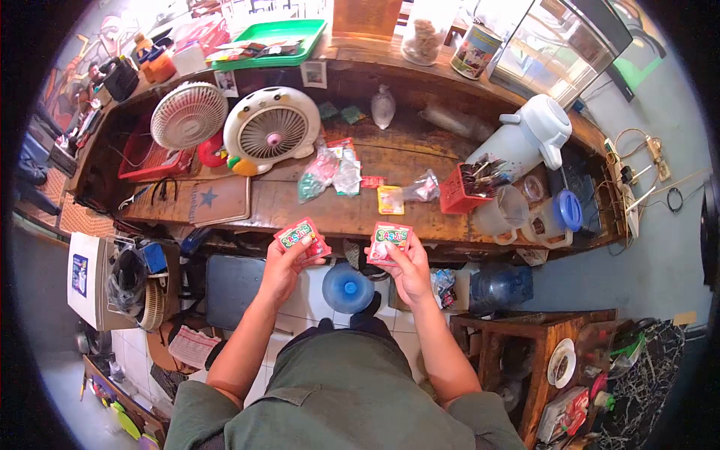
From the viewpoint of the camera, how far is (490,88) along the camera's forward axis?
1.476 ft

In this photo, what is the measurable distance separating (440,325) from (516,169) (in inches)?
18.23

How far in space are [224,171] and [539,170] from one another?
123.9 centimetres

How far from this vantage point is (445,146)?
752mm

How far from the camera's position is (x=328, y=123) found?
0.701m

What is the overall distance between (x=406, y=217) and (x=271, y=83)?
1.838ft

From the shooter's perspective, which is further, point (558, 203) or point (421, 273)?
point (558, 203)

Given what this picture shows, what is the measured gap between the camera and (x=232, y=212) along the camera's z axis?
577 mm

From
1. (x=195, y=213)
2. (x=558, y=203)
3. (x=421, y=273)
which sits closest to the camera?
(x=421, y=273)

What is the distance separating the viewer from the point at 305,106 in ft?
1.653

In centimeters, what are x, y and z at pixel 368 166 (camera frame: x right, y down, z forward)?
(0.7, -19.9, 68.2)

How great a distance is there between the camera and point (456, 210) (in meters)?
0.644

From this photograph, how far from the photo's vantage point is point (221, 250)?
1015 millimetres

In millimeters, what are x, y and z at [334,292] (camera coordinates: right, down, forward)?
(-167, 320, 1189)

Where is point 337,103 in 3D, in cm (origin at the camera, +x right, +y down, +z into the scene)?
(-10.0, -44.7, 70.6)

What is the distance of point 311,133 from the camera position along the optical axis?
1.915 ft

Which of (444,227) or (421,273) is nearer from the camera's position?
(421,273)

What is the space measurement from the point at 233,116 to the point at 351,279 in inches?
38.73

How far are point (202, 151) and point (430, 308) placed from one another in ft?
2.680

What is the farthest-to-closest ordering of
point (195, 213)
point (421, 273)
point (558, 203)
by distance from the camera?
1. point (195, 213)
2. point (558, 203)
3. point (421, 273)

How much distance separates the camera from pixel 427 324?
377mm

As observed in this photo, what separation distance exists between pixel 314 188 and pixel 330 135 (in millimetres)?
203
